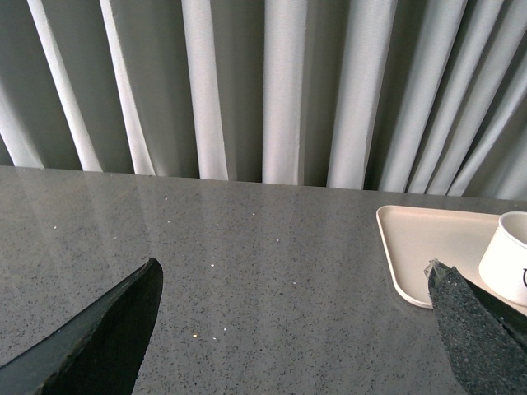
I need to line up with the mug near (504,261). How far sideways (m)?
0.272 right
Does the TCP fall short of the mug near (504,261) after 0.14 m along its heading? (Y/N)
Y
